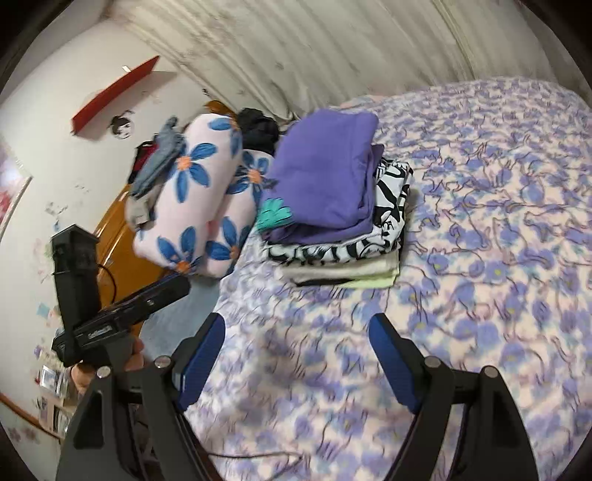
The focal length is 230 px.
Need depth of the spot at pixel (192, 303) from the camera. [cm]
85.0 centimeters
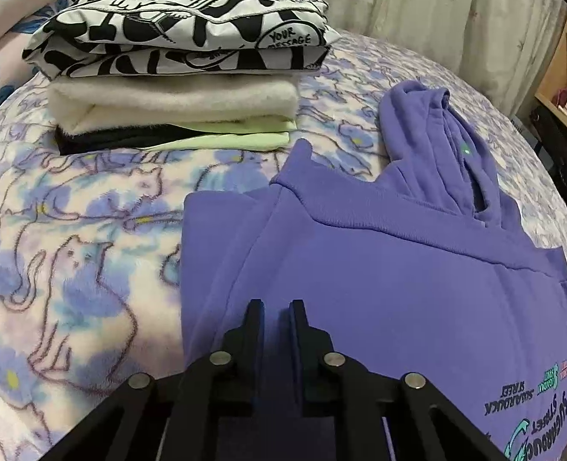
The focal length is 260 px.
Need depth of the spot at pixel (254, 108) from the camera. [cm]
21.7 centimeters
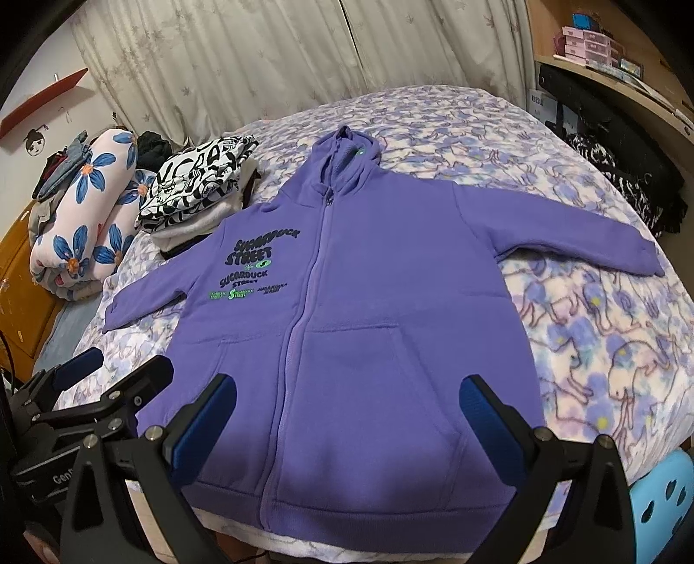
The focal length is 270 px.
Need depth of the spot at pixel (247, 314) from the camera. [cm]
35.5 centimeters
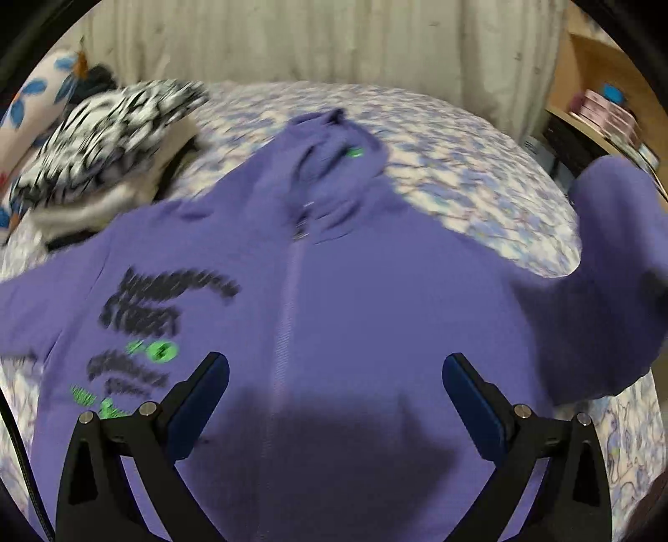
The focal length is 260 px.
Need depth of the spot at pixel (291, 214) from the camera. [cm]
26.5 centimeters
